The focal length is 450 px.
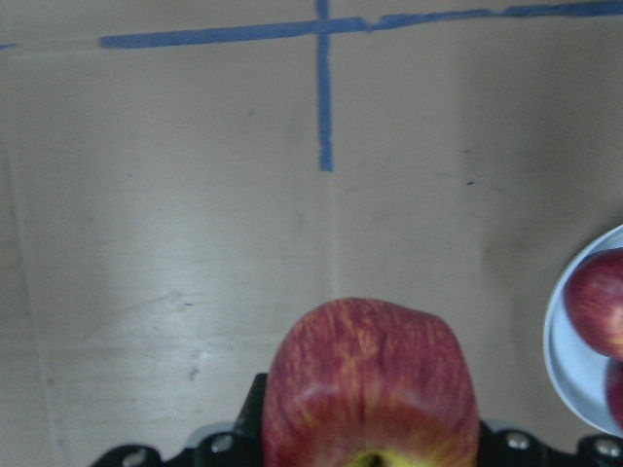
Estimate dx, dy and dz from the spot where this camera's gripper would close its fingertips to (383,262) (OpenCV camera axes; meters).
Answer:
(0.041, -0.035, 0.192)

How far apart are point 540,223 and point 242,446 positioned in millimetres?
305

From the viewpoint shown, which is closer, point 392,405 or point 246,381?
point 392,405

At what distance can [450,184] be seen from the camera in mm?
340

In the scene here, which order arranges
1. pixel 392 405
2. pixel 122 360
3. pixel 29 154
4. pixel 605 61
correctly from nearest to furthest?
1. pixel 392 405
2. pixel 605 61
3. pixel 29 154
4. pixel 122 360

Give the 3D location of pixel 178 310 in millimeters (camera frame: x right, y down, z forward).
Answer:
(-113, 65, 365)

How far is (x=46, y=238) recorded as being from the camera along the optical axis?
0.36m

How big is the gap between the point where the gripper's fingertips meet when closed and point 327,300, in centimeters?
20.0

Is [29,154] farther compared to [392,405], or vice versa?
[29,154]

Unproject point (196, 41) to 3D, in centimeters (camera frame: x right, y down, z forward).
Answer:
(-8.9, -13.9, 32.9)

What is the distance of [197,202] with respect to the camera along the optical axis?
34.9 cm

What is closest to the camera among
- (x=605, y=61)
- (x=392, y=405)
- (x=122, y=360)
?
(x=392, y=405)

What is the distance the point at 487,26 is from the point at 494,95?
49mm

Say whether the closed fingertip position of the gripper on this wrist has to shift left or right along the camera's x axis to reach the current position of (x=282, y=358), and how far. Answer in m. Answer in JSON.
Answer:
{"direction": "left", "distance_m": 0.021}

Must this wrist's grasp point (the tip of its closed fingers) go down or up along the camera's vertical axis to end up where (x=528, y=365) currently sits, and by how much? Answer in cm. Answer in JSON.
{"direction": "down", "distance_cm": 4.9}

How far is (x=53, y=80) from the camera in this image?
33.7 cm

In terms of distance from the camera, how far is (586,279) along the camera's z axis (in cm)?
30.5

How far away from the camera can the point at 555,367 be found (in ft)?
1.14

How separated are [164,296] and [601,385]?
35.5cm

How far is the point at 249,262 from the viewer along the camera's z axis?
35.6 cm

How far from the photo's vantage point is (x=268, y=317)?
1.191 feet

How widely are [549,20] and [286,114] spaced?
0.20 m

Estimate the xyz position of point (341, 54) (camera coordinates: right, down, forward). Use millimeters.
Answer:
(17, -128, 327)

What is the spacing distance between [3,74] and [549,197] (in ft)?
1.39

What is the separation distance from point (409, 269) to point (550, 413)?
0.17 metres

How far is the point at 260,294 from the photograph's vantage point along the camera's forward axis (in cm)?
36.0
